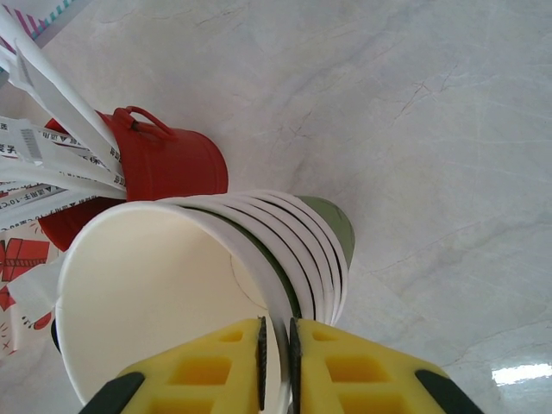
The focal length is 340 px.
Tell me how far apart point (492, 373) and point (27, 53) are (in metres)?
0.345

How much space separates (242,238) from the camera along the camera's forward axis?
0.100 m

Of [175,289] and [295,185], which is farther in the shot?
[295,185]

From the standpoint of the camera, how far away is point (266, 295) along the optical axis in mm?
89

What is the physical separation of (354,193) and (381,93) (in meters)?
0.076

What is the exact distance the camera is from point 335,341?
0.245 ft

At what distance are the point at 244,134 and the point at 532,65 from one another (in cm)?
20.7

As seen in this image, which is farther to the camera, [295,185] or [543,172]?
[295,185]

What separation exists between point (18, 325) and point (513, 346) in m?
0.467

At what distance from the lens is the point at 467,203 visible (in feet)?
0.770

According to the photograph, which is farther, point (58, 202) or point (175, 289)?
point (58, 202)

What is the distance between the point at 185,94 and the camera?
0.312 m

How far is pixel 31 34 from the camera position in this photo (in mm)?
392

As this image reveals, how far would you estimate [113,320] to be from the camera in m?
0.133

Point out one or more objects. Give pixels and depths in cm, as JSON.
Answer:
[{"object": "top paper cup", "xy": [147, 302], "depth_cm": 14.7}]

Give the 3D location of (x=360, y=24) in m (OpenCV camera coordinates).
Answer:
(0.066, -0.136, 0.248)

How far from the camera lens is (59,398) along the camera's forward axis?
0.433 metres

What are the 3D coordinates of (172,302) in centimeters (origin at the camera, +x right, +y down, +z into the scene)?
(-4.6, 4.4, 15.7)
